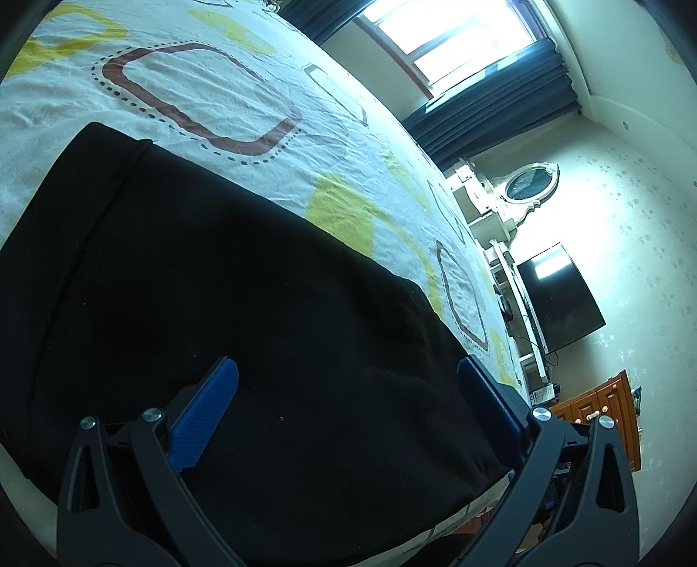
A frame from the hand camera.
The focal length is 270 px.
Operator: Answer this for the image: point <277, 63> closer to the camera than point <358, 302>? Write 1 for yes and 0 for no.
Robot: 0
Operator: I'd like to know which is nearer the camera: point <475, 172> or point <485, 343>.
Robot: point <485, 343>
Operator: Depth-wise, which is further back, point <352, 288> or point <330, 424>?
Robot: point <352, 288>
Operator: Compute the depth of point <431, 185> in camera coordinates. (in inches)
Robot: 36.6 inches
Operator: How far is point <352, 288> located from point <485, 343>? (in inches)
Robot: 18.3 inches
